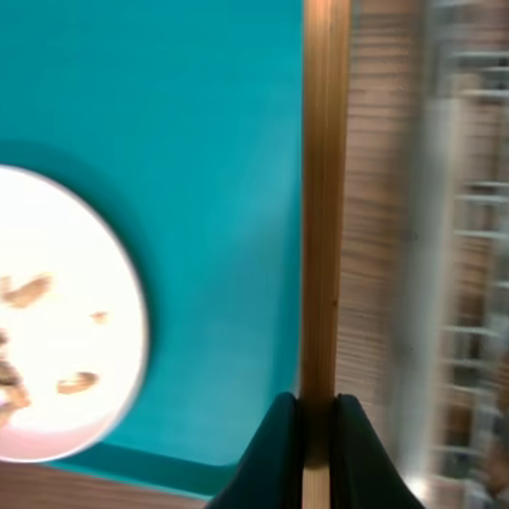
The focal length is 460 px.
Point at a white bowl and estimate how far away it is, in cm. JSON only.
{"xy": [27, 232], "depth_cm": 28.0}
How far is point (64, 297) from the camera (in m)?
0.28
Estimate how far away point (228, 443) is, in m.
0.29
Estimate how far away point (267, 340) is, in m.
0.28
